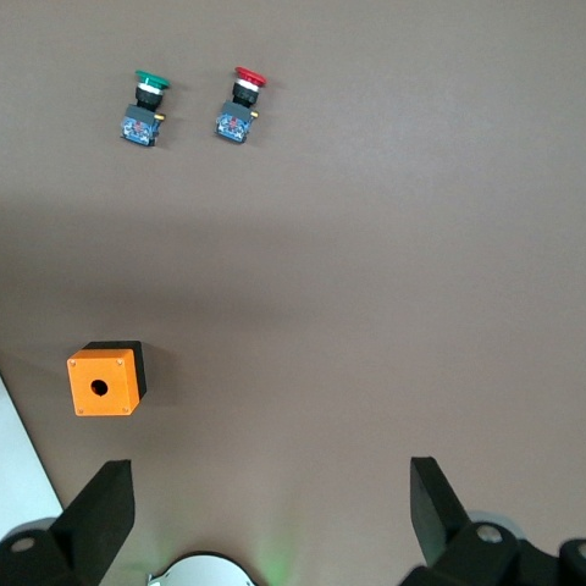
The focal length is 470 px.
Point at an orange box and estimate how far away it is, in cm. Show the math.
Position in the image: (106, 371)
Edge pixels: (105, 341), (108, 415)
Apparent size = √((108 - 105)² + (415 - 341)²) = 74 px
Actual size ≈ 9.6 cm
Depth = focal length × actual size / apparent size = 470 × 9.6 / 74 = 61.0 cm
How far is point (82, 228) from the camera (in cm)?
60.1
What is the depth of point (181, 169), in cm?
58.2
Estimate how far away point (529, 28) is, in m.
0.54
